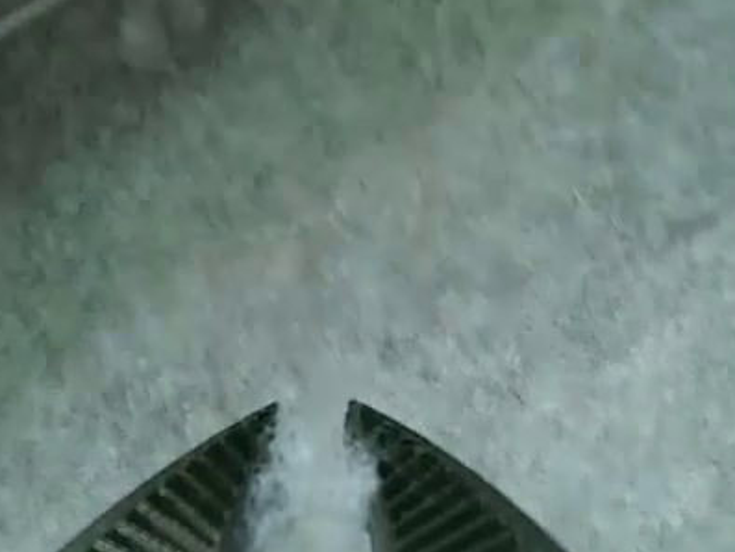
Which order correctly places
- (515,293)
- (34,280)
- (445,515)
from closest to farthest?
(445,515)
(515,293)
(34,280)

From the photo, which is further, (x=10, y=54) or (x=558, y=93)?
(x=10, y=54)

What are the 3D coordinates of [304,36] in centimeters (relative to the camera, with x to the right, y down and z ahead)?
(-1.8, -6.7, 23.4)

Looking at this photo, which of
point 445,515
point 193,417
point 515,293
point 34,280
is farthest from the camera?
point 34,280

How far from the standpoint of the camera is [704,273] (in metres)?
0.190

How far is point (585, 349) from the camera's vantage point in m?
0.195

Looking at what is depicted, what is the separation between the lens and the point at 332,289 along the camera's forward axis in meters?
0.218

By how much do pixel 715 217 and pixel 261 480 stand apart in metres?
0.126

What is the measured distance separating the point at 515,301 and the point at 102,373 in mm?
119

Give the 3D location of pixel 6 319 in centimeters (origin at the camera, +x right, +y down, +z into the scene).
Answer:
(-11.1, 1.3, 25.1)

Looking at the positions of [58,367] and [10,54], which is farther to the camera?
[10,54]

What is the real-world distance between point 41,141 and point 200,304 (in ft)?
0.264

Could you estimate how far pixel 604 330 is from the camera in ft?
0.638

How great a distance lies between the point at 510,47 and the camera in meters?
0.214

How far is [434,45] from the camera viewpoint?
22.1 centimetres

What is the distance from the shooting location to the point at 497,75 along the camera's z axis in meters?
0.214

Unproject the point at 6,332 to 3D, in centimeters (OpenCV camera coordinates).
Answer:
(-11.1, 1.7, 25.0)

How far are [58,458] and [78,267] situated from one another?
0.056 meters

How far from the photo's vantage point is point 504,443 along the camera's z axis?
0.197 metres

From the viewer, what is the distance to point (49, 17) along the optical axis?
0.266 metres

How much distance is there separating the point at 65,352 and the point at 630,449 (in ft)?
0.516

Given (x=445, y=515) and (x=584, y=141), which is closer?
(x=445, y=515)

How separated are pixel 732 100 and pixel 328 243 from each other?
0.100m
